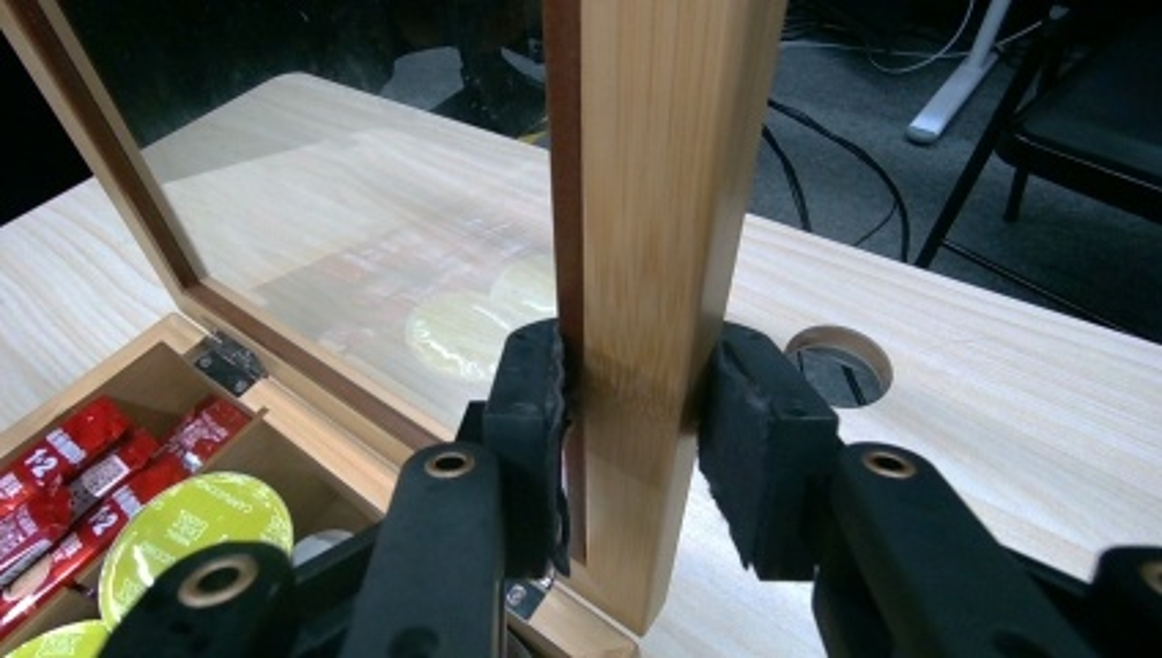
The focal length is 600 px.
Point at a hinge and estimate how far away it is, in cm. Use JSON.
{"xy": [228, 363], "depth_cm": 23.1}
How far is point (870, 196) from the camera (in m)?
1.338
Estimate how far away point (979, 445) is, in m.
0.257
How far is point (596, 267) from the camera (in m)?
0.081
